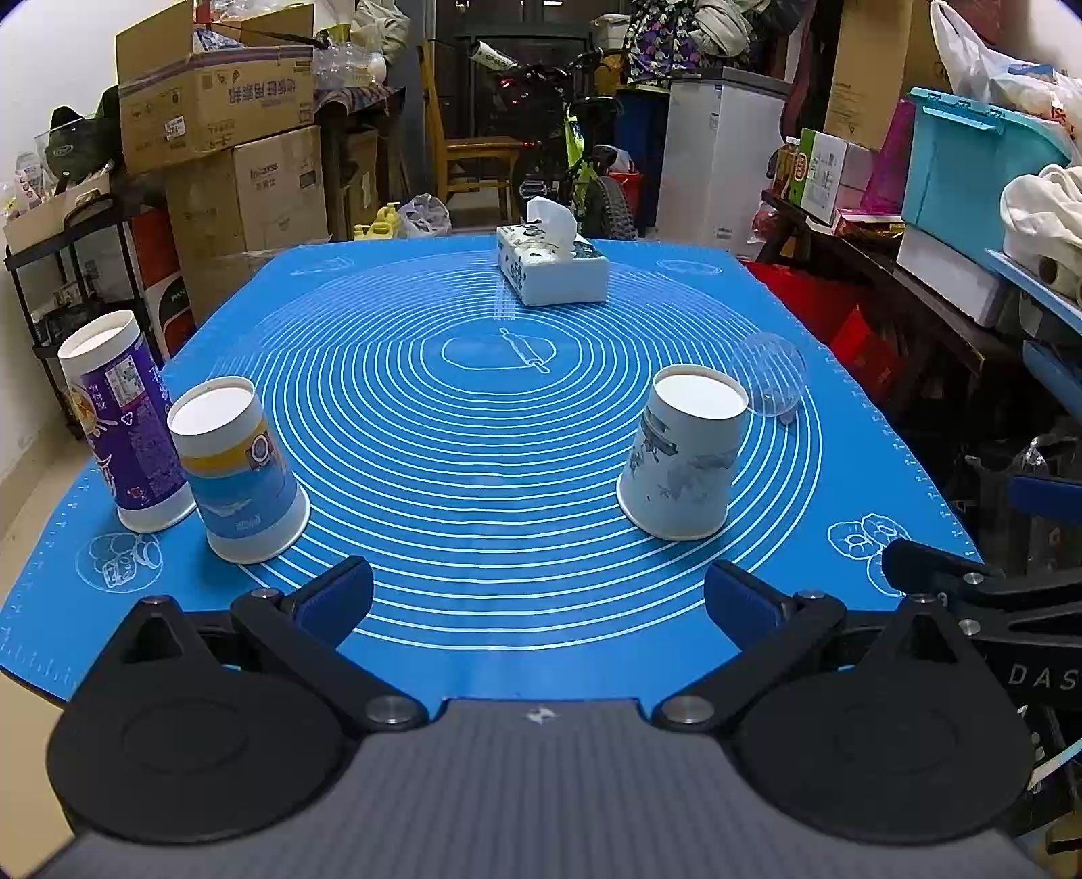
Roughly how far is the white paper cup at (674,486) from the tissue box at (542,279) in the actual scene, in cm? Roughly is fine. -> 30 centimetres
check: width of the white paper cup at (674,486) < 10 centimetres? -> Yes
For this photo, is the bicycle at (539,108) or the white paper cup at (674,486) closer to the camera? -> The white paper cup
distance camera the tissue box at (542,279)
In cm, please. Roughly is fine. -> 48 centimetres
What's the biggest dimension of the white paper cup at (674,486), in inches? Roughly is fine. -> 4 inches
